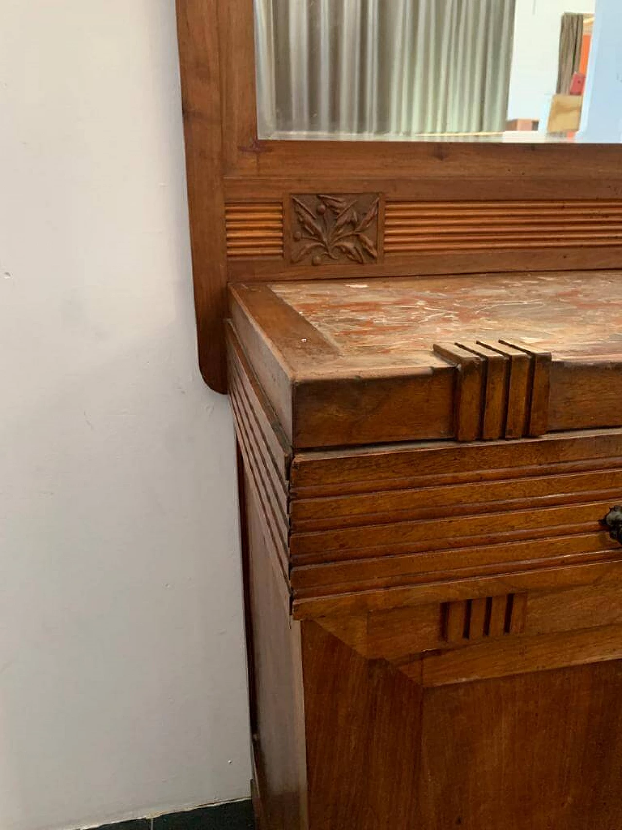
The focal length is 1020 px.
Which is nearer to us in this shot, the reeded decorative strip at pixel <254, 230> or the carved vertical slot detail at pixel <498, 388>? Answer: carved vertical slot detail
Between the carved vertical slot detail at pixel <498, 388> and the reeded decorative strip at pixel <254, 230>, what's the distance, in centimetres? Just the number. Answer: 49.5
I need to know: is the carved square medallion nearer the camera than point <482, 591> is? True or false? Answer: False
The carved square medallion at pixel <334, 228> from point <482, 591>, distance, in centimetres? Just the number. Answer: 53.9
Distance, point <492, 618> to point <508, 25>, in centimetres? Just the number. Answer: 75.3
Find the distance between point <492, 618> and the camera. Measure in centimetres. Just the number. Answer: 91.7
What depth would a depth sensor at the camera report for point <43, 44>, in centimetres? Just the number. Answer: 116.3
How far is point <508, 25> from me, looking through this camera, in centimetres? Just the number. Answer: 126.0
